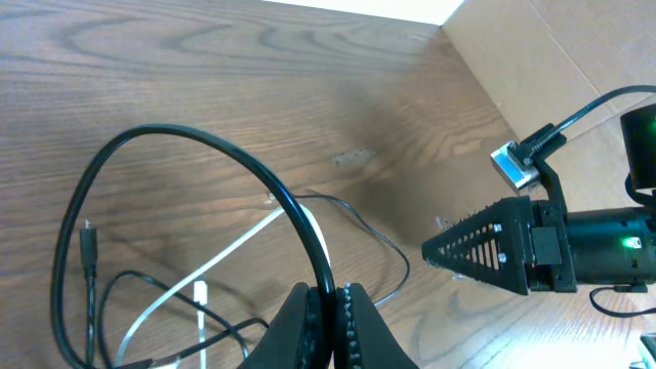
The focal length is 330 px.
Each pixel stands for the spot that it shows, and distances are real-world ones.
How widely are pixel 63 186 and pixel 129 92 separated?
120 millimetres

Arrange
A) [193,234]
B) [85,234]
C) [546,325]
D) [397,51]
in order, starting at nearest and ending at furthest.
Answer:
1. [85,234]
2. [193,234]
3. [546,325]
4. [397,51]

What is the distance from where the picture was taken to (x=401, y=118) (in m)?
0.574

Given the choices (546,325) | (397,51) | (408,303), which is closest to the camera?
(408,303)

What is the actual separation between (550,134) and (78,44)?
1.516 ft

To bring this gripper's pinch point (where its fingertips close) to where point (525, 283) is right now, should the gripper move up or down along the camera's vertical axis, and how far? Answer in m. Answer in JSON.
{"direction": "down", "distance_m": 0.031}

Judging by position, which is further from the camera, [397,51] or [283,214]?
[397,51]

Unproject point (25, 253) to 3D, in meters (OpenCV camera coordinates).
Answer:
(-0.229, 0.051, 0.247)

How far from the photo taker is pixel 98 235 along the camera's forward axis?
0.904 feet

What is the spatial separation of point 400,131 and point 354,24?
0.814ft

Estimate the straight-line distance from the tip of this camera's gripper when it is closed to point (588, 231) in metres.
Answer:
0.237

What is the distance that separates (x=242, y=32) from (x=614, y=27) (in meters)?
0.664

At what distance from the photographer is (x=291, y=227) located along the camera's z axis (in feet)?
1.216

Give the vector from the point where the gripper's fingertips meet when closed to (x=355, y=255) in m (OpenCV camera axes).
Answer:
(0.030, 0.050, 0.300)

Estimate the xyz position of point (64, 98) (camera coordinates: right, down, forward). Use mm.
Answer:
(-252, -82, 311)

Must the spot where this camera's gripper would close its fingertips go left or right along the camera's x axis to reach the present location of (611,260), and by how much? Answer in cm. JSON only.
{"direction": "right", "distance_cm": 19.8}

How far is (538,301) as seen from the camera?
0.527 metres

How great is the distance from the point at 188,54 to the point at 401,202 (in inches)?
13.40

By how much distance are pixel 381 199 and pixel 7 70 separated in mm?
416

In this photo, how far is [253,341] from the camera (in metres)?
0.298

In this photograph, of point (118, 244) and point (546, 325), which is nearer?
point (118, 244)

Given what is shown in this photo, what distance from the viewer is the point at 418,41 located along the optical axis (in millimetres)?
746

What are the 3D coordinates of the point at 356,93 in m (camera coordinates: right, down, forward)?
(0.041, -0.148, 0.541)

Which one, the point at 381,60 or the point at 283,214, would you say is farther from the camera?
the point at 381,60

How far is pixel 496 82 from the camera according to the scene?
77.9cm

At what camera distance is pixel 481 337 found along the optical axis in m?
0.433

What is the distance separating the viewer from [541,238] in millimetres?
230
